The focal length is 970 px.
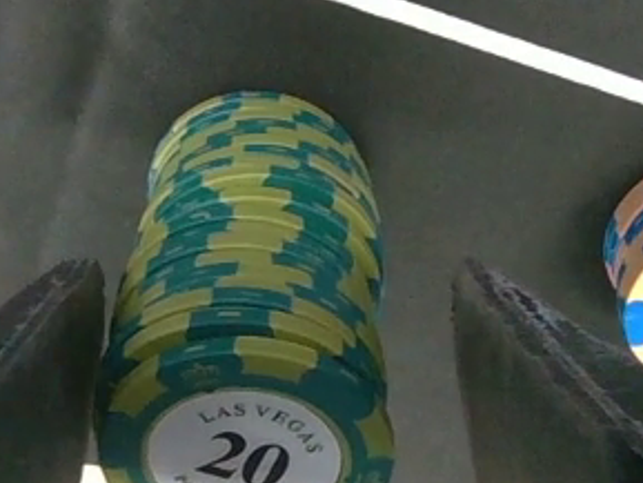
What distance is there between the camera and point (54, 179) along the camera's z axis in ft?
0.60

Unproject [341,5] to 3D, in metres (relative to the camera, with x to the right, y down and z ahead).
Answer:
(0.003, -0.040, 0.162)

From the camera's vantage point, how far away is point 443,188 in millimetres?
184

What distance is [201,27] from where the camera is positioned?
164 mm

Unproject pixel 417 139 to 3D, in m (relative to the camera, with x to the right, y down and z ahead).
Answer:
(0.017, -0.019, 0.178)

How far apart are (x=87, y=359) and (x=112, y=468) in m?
0.02

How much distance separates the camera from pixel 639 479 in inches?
2.87

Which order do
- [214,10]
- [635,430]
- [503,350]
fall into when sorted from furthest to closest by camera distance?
1. [214,10]
2. [503,350]
3. [635,430]

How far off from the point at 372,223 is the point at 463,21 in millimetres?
39

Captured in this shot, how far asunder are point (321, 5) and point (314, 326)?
0.06 metres

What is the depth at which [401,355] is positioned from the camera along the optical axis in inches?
8.25

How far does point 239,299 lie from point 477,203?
0.07 m

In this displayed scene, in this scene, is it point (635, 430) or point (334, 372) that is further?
point (334, 372)

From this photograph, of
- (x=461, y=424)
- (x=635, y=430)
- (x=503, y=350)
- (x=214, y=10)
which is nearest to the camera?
(x=635, y=430)

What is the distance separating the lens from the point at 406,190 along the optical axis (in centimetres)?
18.5

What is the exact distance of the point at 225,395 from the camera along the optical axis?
12.4 centimetres

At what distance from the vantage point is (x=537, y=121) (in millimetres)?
176

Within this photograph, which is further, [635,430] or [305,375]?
[305,375]

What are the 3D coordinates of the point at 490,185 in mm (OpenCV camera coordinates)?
(32, -11, 184)

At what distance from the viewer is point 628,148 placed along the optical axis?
7.07 inches

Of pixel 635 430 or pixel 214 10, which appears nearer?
pixel 635 430

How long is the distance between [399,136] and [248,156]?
0.129 feet
